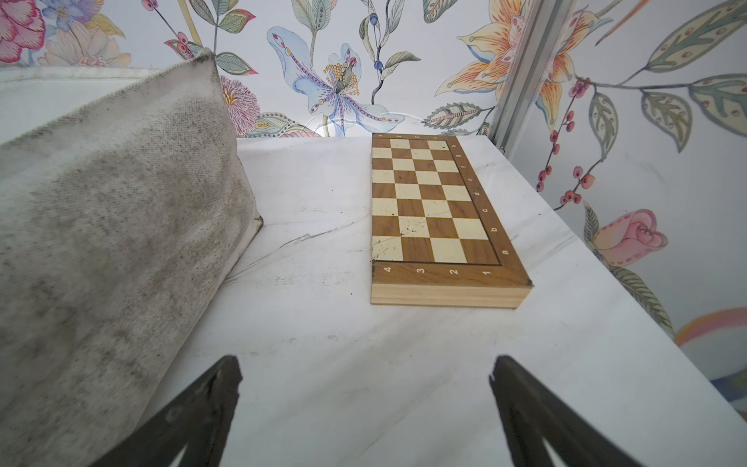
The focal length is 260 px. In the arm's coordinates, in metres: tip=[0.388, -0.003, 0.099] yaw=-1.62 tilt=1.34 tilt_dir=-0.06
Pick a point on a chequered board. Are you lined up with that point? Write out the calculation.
Chequered board: pixel (432, 206)
Where the gripper would land, going straight down: (361, 442)
Error right in the image ≈ 0.067 m
Error up in the image ≈ 0.167 m
Image right, in the arm's axes = (cos(yaw), sin(yaw)) = (cos(-1.62), sin(-1.62)) = (-0.049, -0.999)
Image up, in the arm's axes = (-sin(yaw), cos(yaw)) = (0.999, -0.049)
Move = error right × image right + error up × image up = 0.067 × (-0.049, -0.999) + 0.167 × (0.999, -0.049) = (0.164, -0.075) m
Goal = tip + move = (0.388, -0.003) + (0.164, -0.075) = (0.552, -0.078) m
Distance to move = √(0.164² + (-0.075)²) = 0.180 m
Lined up (within 0.02 m)? 0.180 ≥ 0.02, so no
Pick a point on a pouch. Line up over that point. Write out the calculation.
Pouch: pixel (121, 210)
Where the gripper would land, going straight down: (361, 442)
Error right in the image ≈ -0.122 m
Error up in the image ≈ 0.062 m
Image right, in the arm's axes = (cos(yaw), sin(yaw)) = (cos(-1.62), sin(-1.62)) = (-0.049, -0.999)
Image up, in the arm's axes = (-sin(yaw), cos(yaw)) = (0.999, -0.049)
Move = error right × image right + error up × image up = -0.122 × (-0.049, -0.999) + 0.062 × (0.999, -0.049) = (0.068, 0.119) m
Goal = tip + move = (0.388, -0.003) + (0.068, 0.119) = (0.456, 0.116) m
Distance to move = √(0.068² + 0.119²) = 0.137 m
Lined up before moving (within 0.02 m)? 0.137 ≥ 0.02, so no
